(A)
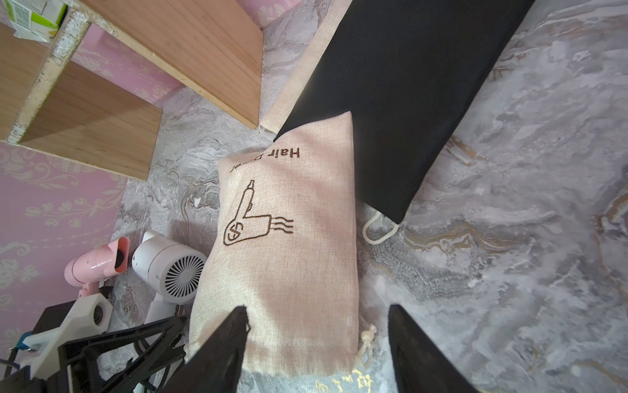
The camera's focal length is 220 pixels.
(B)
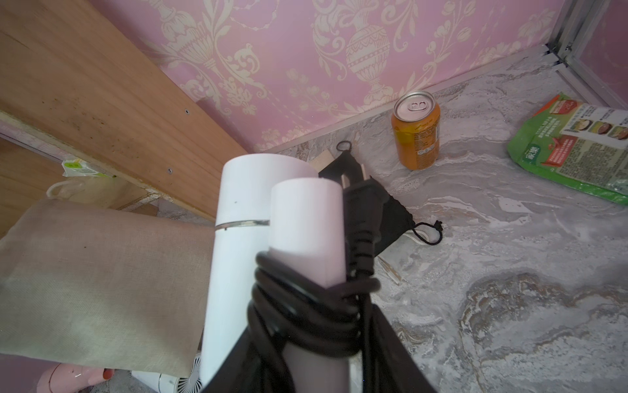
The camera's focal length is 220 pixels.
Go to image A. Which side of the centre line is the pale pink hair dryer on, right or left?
left

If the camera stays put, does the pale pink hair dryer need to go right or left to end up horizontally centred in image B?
right

